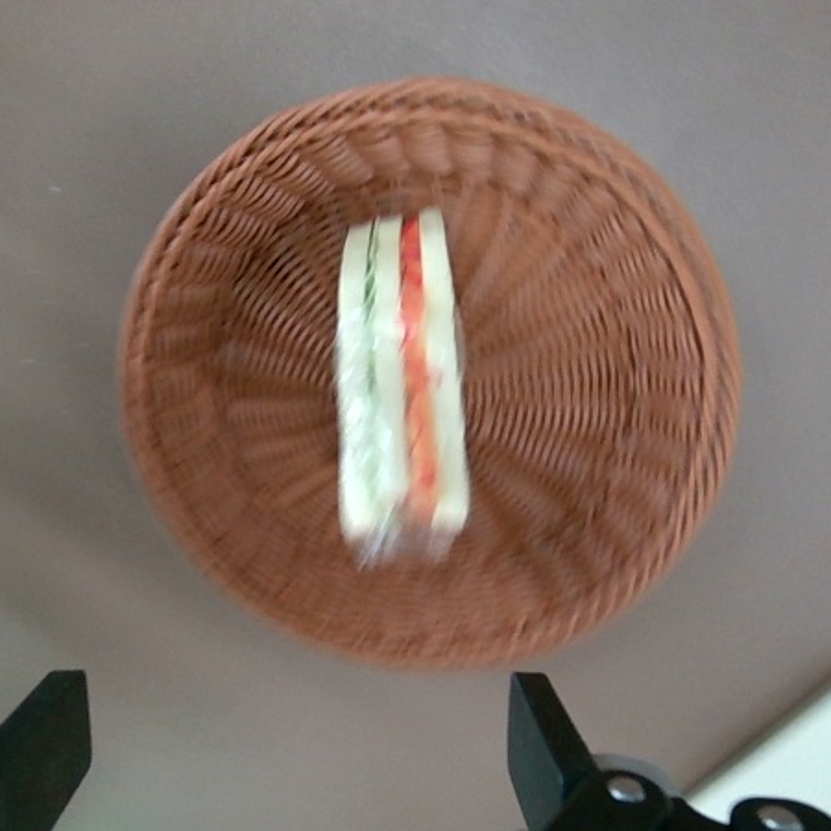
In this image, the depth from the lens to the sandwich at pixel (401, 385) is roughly 28.9 centimeters.
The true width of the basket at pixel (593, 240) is 28.6 centimeters.
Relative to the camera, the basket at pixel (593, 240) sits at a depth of 33.3 centimeters.
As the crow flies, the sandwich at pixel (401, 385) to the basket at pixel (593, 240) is 12.5 centimeters.
